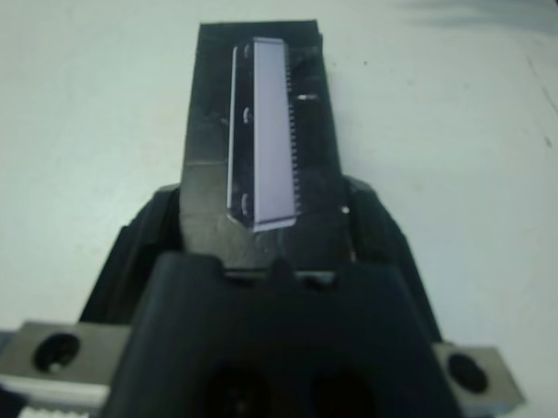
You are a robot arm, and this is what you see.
(1) How far away from the viewer does the surface at (521, 40) sit?
Solution: 205 mm.
(2) which one closer to camera, the surface at (9, 310) or the surface at (171, 38)?
Solution: The surface at (9, 310).
(3) Estimate the real-world distance between the surface at (9, 281) and the surface at (71, 208).
Solution: 43 mm.
